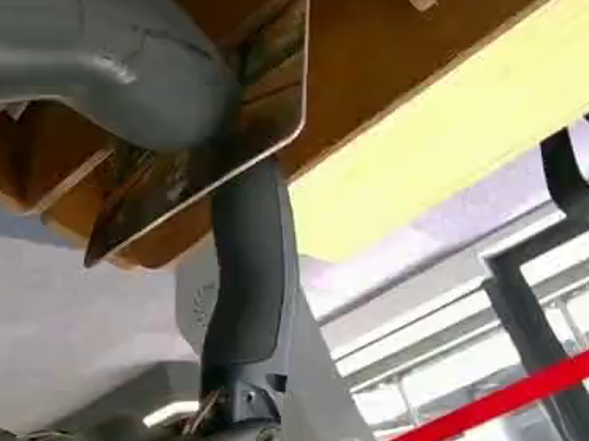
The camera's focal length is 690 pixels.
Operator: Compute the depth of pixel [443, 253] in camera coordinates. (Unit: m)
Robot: Approximately 2.888 m.
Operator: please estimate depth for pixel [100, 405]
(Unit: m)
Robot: Close to 3.280 m.
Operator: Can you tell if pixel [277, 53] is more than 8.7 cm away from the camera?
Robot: yes
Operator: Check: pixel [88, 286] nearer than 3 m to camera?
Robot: yes
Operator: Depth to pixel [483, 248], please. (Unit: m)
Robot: 2.822 m, roughly.
